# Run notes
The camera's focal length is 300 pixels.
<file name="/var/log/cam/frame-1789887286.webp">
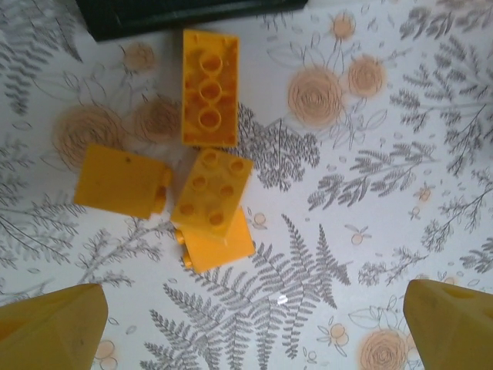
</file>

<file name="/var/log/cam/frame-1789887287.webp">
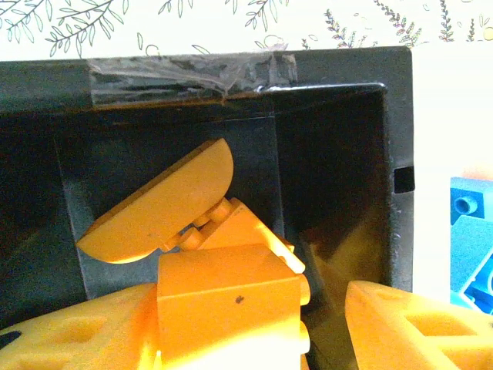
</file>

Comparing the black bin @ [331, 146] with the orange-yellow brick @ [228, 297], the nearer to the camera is the orange-yellow brick.
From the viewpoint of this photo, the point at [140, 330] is 7.7 centimetres away.
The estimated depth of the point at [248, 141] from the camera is 14.7 centimetres.
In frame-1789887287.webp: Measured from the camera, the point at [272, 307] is 8.5 centimetres away.
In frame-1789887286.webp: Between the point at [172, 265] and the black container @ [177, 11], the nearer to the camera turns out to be the black container @ [177, 11].
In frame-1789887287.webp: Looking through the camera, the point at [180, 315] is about 7.9 centimetres away.
